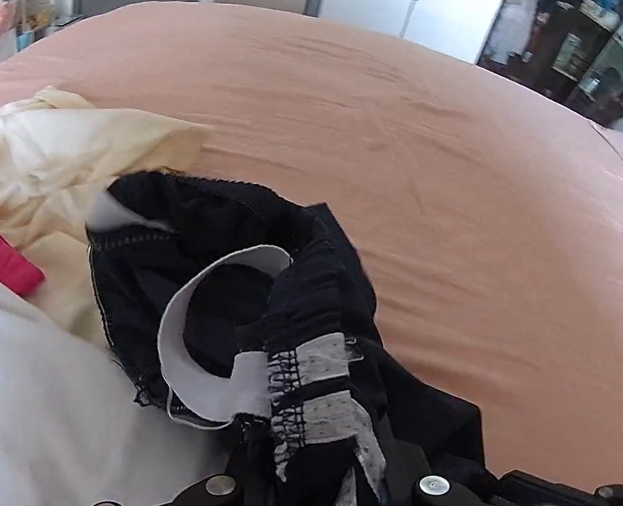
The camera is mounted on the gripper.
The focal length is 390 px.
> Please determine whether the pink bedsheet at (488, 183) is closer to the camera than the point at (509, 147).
yes
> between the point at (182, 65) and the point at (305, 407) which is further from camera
point at (182, 65)
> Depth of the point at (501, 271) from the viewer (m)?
0.313
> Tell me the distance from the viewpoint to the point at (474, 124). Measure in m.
0.562
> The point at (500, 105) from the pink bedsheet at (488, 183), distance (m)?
0.409
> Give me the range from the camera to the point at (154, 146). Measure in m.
0.292
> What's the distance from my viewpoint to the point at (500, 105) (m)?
0.706
